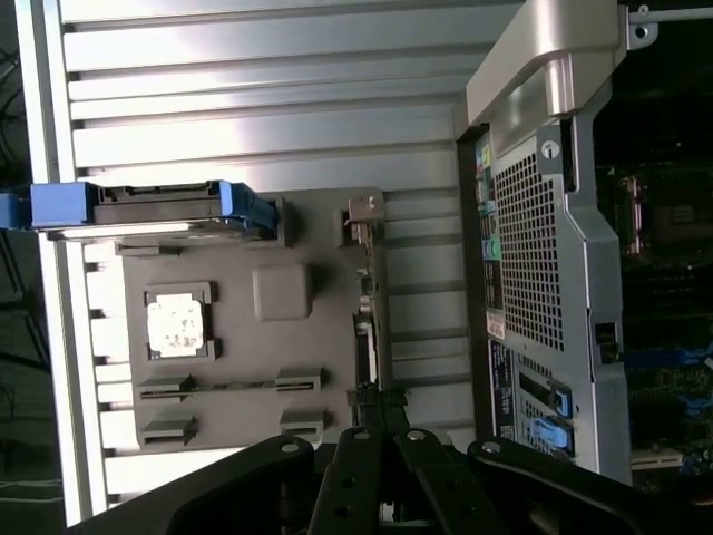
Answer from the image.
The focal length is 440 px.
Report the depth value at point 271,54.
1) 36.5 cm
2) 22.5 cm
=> 1)
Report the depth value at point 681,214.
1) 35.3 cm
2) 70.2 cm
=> 1)
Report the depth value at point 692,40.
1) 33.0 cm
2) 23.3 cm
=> 2)
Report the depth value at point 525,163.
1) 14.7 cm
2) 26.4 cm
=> 2)
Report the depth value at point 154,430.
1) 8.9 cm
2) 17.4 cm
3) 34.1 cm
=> 3)
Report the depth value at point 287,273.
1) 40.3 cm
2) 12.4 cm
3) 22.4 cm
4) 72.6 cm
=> 3)
